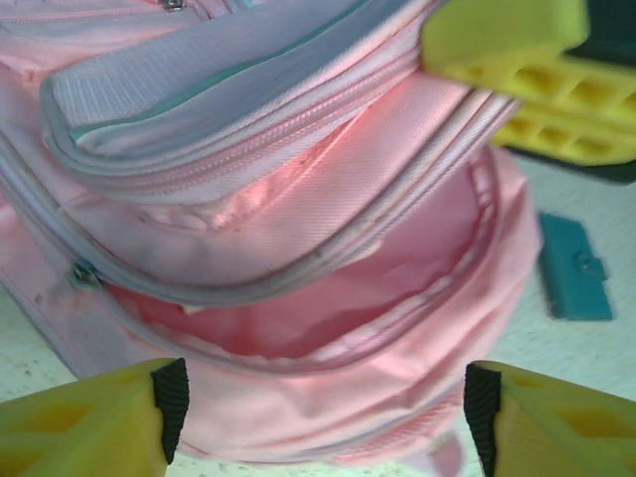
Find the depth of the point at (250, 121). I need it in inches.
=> 4.0 inches
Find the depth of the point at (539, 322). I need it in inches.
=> 14.3 inches
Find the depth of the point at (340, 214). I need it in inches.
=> 4.4 inches
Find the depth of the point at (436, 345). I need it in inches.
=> 8.2 inches
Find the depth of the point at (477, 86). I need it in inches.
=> 4.0 inches
